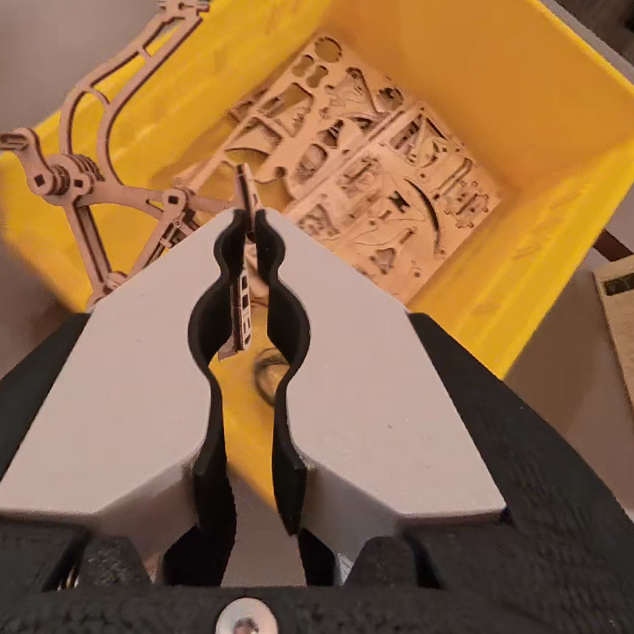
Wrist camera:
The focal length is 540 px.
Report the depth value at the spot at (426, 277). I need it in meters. 0.345 meters
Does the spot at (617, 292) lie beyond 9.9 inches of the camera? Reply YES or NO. YES
